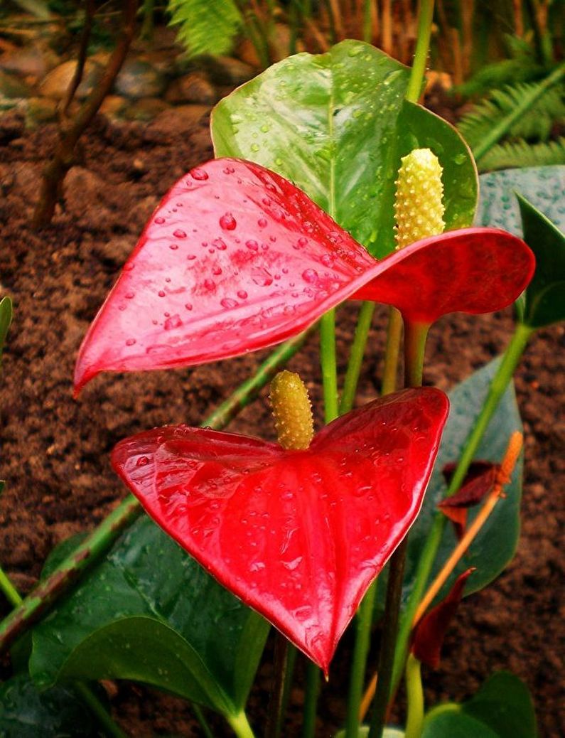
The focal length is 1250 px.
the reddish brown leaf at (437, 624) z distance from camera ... 39.0 cm
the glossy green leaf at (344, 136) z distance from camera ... 38.3 cm
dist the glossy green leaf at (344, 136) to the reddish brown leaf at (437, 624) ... 15.5 cm
